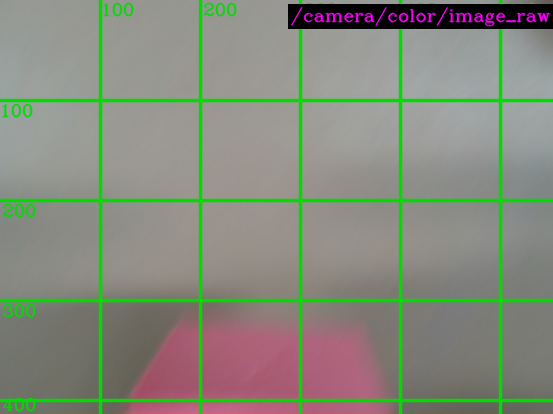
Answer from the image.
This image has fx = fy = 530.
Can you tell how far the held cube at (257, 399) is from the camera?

4.6 inches

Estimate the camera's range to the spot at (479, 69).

10.6 inches

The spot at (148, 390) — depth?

4.7 inches

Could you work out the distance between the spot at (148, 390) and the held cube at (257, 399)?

1.0 inches

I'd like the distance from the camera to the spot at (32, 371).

10.5 inches

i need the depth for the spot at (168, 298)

10.6 inches

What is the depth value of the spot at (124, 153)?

10.2 inches

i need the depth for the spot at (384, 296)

11.0 inches

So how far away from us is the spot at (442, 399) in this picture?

11.4 inches

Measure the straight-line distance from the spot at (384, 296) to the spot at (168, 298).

4.4 inches

